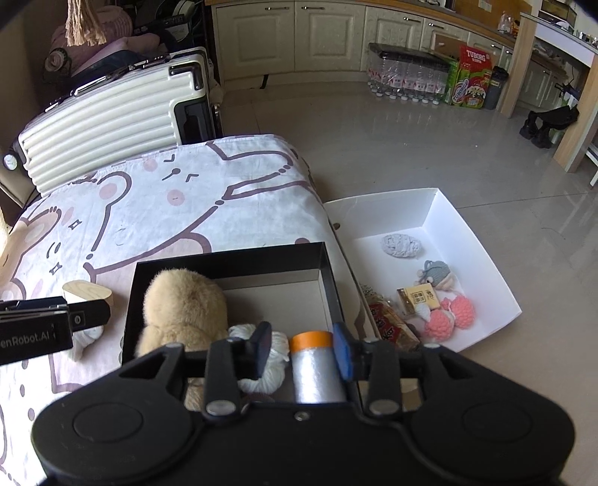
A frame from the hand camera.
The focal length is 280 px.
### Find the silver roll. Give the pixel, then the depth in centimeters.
x=316, y=368, 22.9 cm

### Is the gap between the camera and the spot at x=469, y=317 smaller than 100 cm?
yes

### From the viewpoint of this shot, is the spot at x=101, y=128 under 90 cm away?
yes

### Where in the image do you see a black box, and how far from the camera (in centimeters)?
x=228, y=256, 26.8 cm

